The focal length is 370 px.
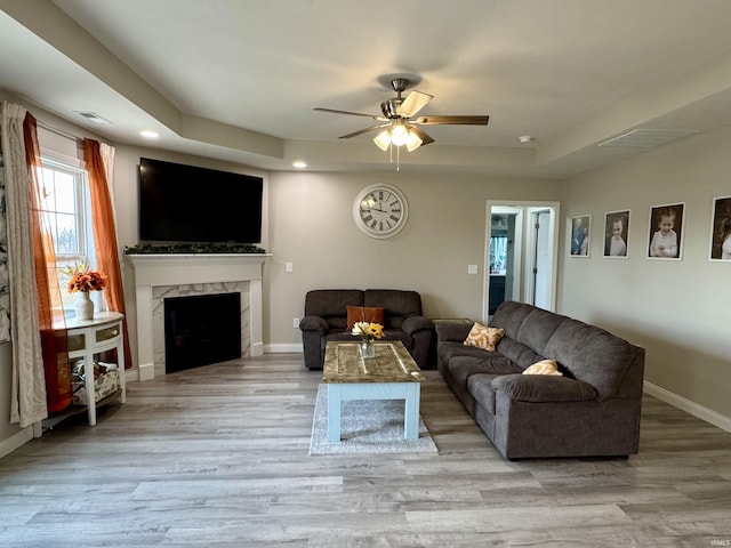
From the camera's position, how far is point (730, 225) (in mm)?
2971

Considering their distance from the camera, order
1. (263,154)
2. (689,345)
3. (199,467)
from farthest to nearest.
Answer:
(263,154), (689,345), (199,467)

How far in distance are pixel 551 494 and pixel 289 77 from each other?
3311mm

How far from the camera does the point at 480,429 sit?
9.64 feet

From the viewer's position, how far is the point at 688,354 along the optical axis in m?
3.37

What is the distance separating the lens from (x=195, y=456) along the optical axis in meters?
2.54

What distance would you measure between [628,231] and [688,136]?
1.05m

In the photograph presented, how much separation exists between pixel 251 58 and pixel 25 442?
3.20m

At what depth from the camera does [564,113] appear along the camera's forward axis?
3.46m

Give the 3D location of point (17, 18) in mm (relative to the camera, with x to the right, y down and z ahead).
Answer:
(-1674, -1229, 1771)

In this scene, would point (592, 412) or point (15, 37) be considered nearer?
point (15, 37)

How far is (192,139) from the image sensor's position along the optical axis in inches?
146

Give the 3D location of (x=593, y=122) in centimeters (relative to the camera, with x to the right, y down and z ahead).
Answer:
(217, -144, 351)

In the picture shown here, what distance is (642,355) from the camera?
8.01ft

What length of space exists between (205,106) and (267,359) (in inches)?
119

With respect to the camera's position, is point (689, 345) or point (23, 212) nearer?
point (23, 212)

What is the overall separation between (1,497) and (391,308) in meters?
3.76

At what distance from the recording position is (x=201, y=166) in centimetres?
441

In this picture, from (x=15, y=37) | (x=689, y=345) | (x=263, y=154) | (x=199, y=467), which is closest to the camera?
(x=15, y=37)

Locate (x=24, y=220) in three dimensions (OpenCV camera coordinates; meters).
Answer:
(-2.35, -0.37, 2.54)

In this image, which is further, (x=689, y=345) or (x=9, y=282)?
(x=689, y=345)

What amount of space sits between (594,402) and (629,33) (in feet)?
7.48

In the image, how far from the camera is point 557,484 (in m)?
2.29
